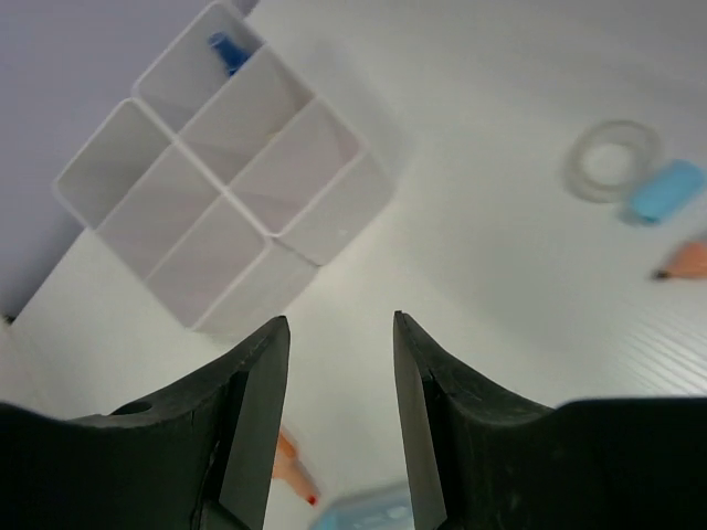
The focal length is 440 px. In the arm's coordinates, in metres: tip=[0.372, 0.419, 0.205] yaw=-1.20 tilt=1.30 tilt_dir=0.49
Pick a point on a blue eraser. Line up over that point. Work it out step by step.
Blue eraser: pixel (667, 189)
Where the gripper would land: (450, 388)
Gap right in the picture ~ 0.149 m
Gap up in the picture ~ 0.106 m
Picture right, in the arm's axes = (cos(yaw), sin(yaw)) = (cos(-1.20), sin(-1.20)) = (0.362, -0.932)
Picture up, in the arm's axes = (-sin(yaw), cos(yaw)) = (0.932, 0.362)
Move = gap right * picture right + gap up * picture up = 0.149 * (0.362, -0.932) + 0.106 * (0.932, 0.362) = (0.153, -0.100) m
Target = tip + move = (0.372, 0.419) + (0.153, -0.100) = (0.525, 0.319) m
Length of the move = sqrt(0.153**2 + (-0.100)**2) = 0.183 m
Lined up before the move (within 0.02 m)? 0.183 >= 0.02, so no
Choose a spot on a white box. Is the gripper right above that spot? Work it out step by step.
White box: pixel (313, 242)
Where the gripper would land: (450, 388)
Gap right in the picture ~ -0.083 m
Gap up in the picture ~ 0.105 m
Picture right, in the arm's axes = (cos(yaw), sin(yaw)) = (cos(-1.20), sin(-1.20)) = (0.362, -0.932)
Picture up, in the arm's axes = (-sin(yaw), cos(yaw)) = (0.932, 0.362)
Move = gap right * picture right + gap up * picture up = -0.083 * (0.362, -0.932) + 0.105 * (0.932, 0.362) = (0.068, 0.115) m
Target = tip + move = (0.372, 0.419) + (0.068, 0.115) = (0.440, 0.534) m
Length of the move = sqrt(0.068**2 + 0.115**2) = 0.134 m
Lined up (within 0.02 m)? 0.134 >= 0.02, so no
